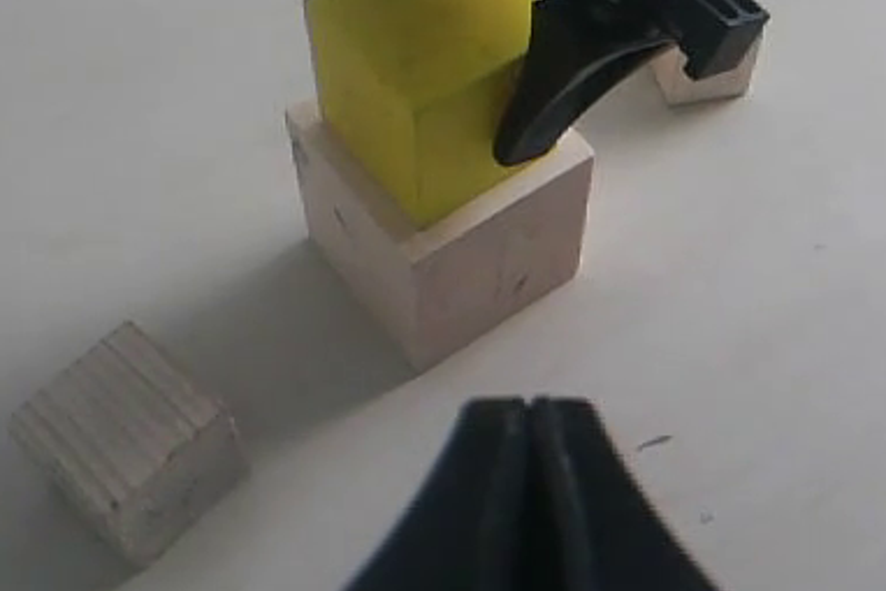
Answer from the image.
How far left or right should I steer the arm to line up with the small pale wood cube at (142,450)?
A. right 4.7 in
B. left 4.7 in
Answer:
B. left 4.7 in
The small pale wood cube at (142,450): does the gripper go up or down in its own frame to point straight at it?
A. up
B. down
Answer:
B. down
